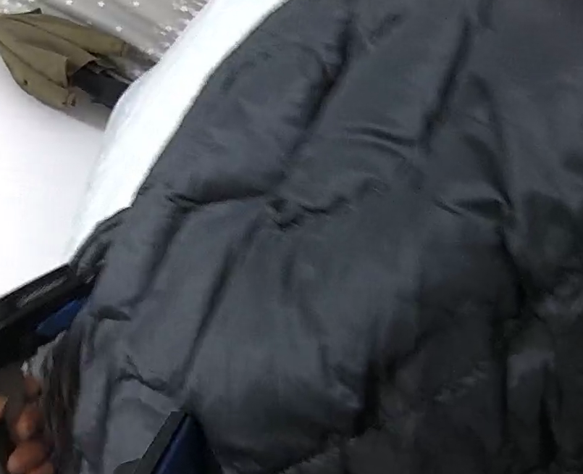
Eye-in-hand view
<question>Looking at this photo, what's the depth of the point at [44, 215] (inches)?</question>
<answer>I'd estimate 72.8 in.</answer>
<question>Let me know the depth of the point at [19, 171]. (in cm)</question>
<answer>The depth is 184.3 cm.</answer>
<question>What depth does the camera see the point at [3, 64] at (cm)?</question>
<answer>201.9 cm, roughly.</answer>
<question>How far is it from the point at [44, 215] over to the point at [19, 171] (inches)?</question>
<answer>10.6 in or so.</answer>
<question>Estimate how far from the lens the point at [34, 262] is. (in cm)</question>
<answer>Roughly 170.5 cm.</answer>
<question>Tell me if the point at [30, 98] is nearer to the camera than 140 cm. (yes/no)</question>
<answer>No</answer>
